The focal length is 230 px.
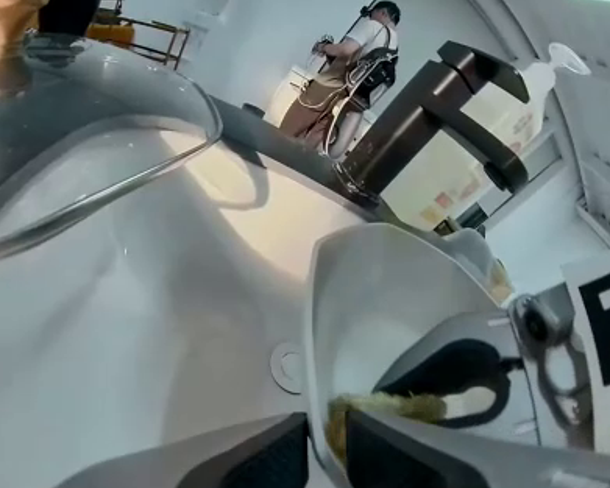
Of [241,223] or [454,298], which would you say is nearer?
[241,223]

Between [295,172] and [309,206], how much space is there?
33 mm

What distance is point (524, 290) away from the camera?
318.6 centimetres

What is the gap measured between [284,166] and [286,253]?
0.073 m

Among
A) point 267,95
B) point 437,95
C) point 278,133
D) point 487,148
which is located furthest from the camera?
point 267,95

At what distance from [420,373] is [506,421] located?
0.062 meters

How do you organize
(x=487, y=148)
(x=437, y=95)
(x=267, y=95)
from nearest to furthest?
(x=487, y=148) → (x=437, y=95) → (x=267, y=95)

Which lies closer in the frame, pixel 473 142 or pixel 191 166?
pixel 473 142

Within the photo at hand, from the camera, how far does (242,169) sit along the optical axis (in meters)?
0.192

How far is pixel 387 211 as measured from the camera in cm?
26.6

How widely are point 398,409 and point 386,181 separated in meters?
0.209

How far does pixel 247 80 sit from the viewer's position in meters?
2.070

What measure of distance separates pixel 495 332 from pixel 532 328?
2.7 centimetres

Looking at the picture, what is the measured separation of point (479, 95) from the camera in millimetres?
195

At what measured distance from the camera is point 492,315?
0.120 metres

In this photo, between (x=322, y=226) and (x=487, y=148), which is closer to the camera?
(x=487, y=148)

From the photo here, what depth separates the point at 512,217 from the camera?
3.002 m

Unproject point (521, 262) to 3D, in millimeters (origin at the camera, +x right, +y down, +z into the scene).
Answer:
(4032, 166, 3465)

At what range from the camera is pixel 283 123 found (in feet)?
6.094

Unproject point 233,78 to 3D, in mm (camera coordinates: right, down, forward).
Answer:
(-668, -1572, 2050)

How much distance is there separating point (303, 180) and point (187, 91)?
0.408ft

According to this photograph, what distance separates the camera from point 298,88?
177.2 cm

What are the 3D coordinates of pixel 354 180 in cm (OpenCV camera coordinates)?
(5.0, -6.6, 23.9)
